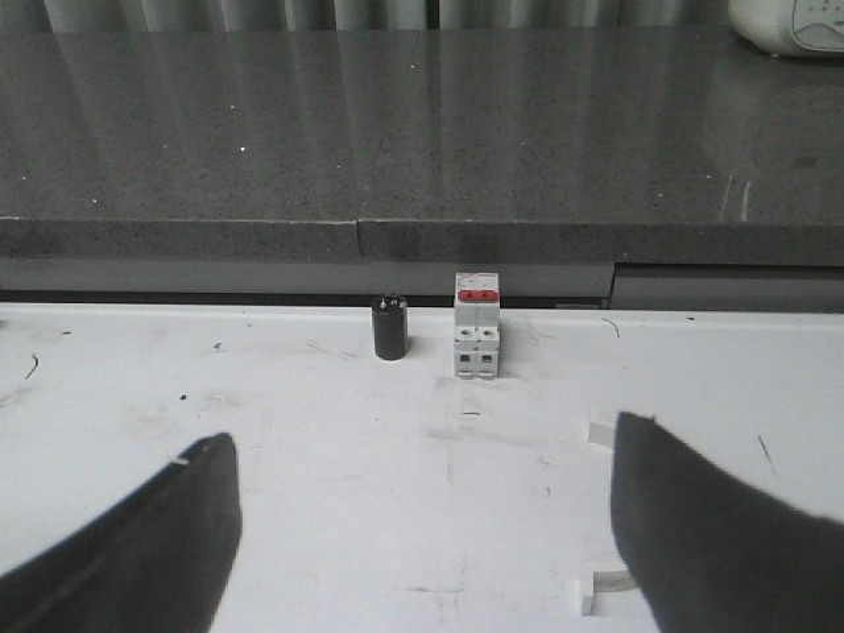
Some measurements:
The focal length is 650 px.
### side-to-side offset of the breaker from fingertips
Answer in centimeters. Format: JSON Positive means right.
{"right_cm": 4.0}

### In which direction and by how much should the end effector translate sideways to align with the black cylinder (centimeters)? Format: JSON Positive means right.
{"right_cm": -3.0}

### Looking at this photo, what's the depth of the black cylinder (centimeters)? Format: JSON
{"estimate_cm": 52.8}

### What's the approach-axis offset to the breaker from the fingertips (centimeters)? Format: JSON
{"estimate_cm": 38.1}

